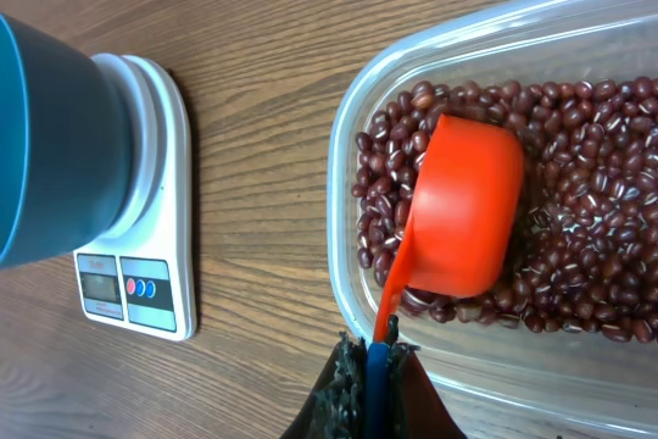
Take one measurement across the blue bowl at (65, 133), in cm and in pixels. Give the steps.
True span ≈ 13.2 cm
Opposite edges: (65, 44), (65, 251)
Span in pixels = 251 - 44 = 207 px
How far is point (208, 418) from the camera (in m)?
0.294
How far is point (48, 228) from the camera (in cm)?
23.4
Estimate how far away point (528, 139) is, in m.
0.144
